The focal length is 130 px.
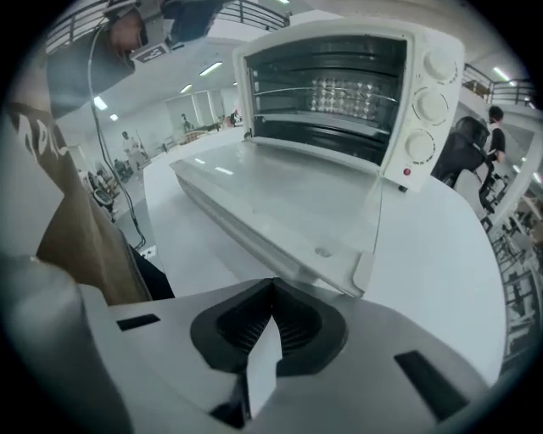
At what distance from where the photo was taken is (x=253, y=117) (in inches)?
11.34

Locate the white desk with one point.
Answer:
[424, 279]

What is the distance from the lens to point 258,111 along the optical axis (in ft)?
0.93

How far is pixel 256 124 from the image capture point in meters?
0.30
